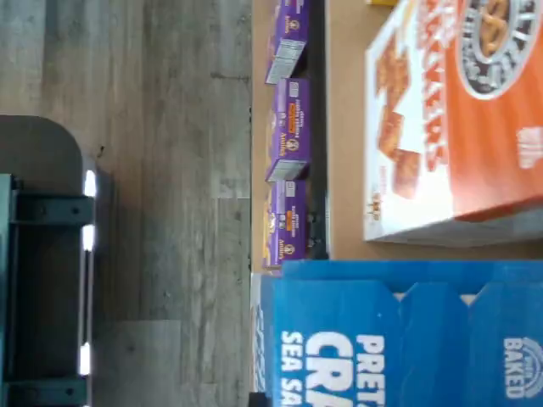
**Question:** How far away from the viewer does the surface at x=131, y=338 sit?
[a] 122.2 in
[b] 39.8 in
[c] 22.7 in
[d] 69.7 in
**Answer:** b

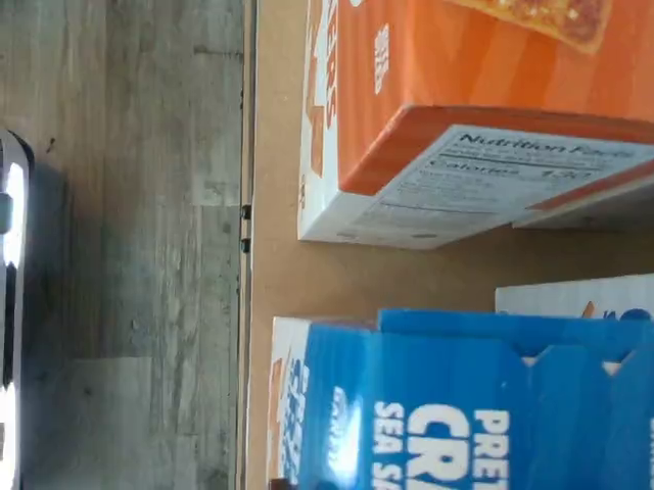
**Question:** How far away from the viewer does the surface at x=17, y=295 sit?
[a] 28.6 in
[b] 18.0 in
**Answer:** a

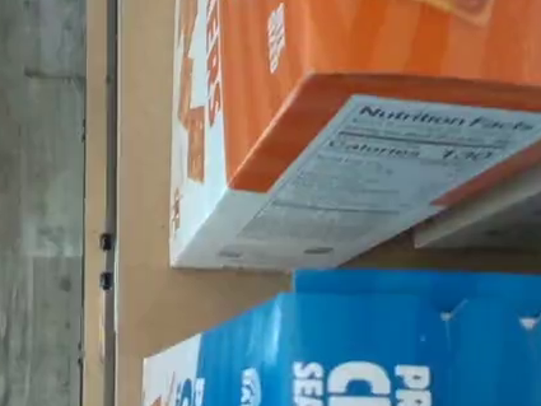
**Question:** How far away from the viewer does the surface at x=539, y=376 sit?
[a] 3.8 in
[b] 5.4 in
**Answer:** b

